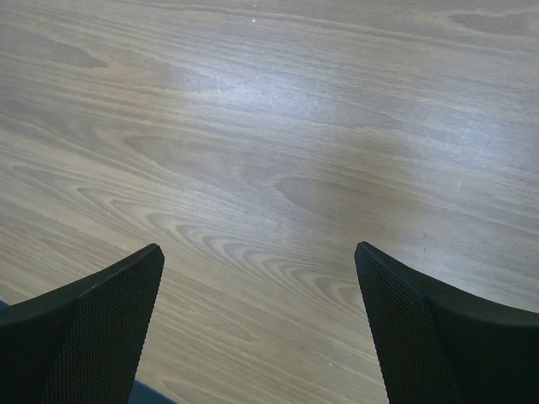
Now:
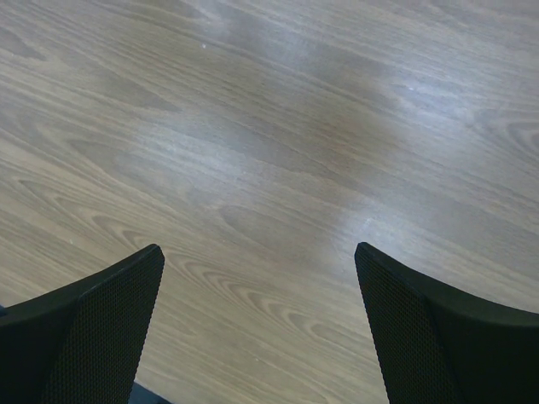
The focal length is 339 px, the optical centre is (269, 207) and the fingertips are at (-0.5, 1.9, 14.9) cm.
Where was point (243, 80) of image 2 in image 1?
[294, 44]
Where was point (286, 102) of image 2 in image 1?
[339, 57]
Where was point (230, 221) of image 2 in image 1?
[289, 195]
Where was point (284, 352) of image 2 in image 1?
[363, 351]
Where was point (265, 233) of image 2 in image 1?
[329, 203]
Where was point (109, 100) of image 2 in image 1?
[164, 91]
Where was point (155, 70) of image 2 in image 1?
[207, 53]
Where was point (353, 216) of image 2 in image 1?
[427, 166]
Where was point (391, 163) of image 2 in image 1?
[464, 99]
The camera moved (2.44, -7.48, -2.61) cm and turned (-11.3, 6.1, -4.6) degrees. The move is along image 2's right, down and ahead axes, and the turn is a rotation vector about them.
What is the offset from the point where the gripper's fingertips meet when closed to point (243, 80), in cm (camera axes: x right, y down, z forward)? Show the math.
Match in image 1: (294, 44)
Lens distortion: small
With the camera's turn undone = (294, 44) rotated by (11.3, -6.1, 4.6) degrees = (276, -46)
Disparity in y = -46 − 80 = -126 px
Pixels from centre = -46 − 207 = -253 px
Depth = (focal length × move down − pixels from centre × move ahead) / disparity = (339 × (-7.48) − (-253) × (-2.61)) / (-126) = (-2535.72 − 660.33) / (-126) = -3196.05 / (-126) = 25.4 cm
Right of the camera = (x − centre x) × depth / focal length = (243 − 269) × 25.4 / 339 = -1.9 cm
Down from the camera = (y − centre y) × depth / focal length = (80 − 207) × 25.4 / 339 = -9.5 cm
From the fingertips = (right, down, depth) − fingertips = (-1.9, -9.5, 25.4) − (-0.5, 1.9, 14.9) = (-1.4, -11.4, 10.5) cm
Between the fingers? no
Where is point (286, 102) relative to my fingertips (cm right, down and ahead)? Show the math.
Match in image 1: (339, 57)
Lens distortion: small
With the camera's turn undone = (339, 57) rotated by (11.3, -6.1, 4.6) degrees = (323, -22)
Disparity in y = -22 − 102 = -124 px
Pixels from centre = -22 − 207 = -229 px
Depth = (focal length × move down − pixels from centre × move ahead) / disparity = (339 × (-7.48) − (-229) × (-2.61)) / (-124) = (-2535.72 − 597.69) / (-124) = -3133.41 / (-124) = 25.3 cm
Right of the camera = (x − centre x) × depth / focal length = (286 − 269) × 25.3 / 339 = 1.3 cm
Down from the camera = (y − centre y) × depth / focal length = (102 − 207) × 25.3 / 339 = -7.8 cm
From the fingertips = (right, down, depth) − fingertips = (1.3, -7.8, 25.3) − (-0.5, 1.9, 14.9) = (1.8, -9.7, 10.4) cm
Between the fingers? no
